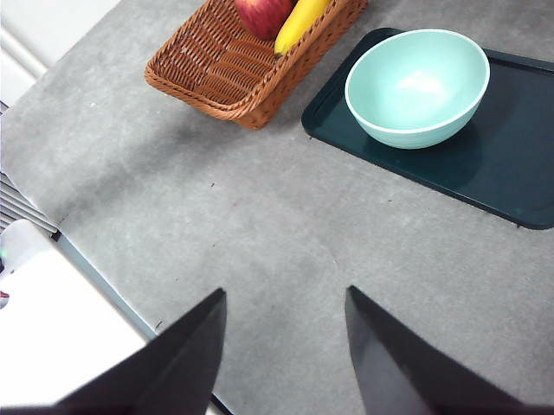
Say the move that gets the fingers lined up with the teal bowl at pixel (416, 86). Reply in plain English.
The lateral and vertical move bringing the gripper in line with the teal bowl is 0.134 meters to the right and 0.042 meters up.
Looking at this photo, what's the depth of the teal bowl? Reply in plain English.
In this image, the depth of the teal bowl is roughly 0.397 meters.
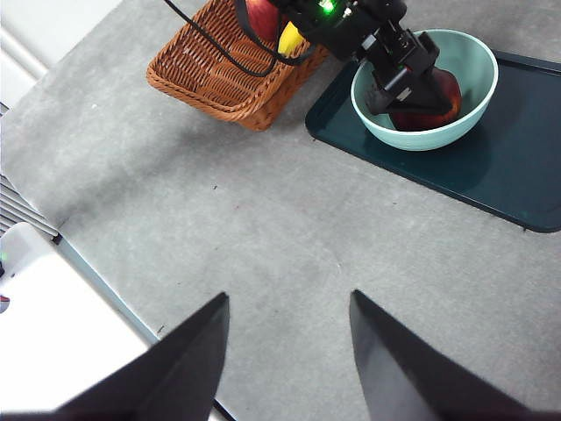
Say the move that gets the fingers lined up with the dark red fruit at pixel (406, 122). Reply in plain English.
The lateral and vertical move bringing the gripper in line with the dark red fruit at pixel (406, 122) is 0.108 meters to the right and 0.016 meters up.
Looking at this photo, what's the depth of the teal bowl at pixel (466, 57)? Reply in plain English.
In this image, the depth of the teal bowl is roughly 0.350 meters.
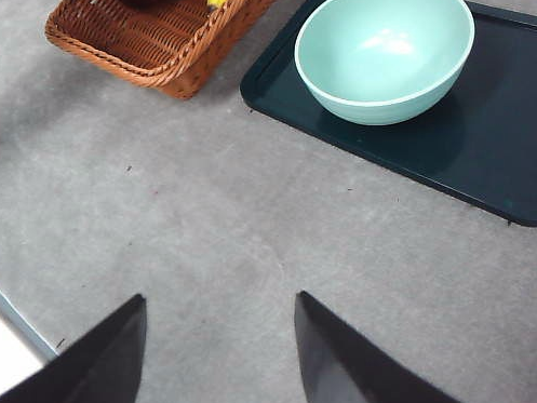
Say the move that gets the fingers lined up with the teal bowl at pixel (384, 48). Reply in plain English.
The lateral and vertical move bringing the gripper in line with the teal bowl is 0.135 meters to the right and 0.037 meters up.
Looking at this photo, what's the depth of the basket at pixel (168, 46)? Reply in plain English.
In this image, the depth of the basket is roughly 0.497 meters.
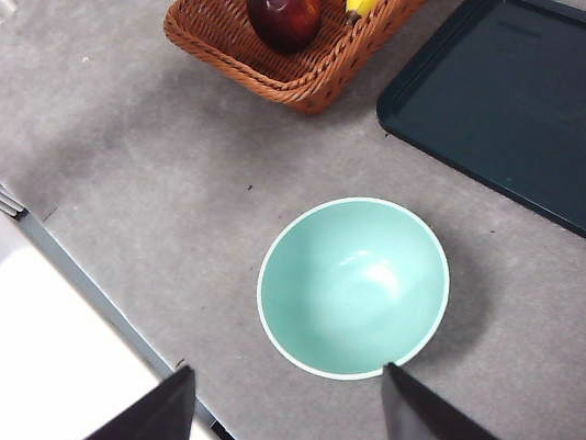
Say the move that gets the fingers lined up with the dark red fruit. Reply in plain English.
The lateral and vertical move bringing the gripper in line with the dark red fruit is 0.001 meters to the left and 0.108 meters up.
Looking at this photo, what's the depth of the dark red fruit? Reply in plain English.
In this image, the depth of the dark red fruit is roughly 0.426 meters.
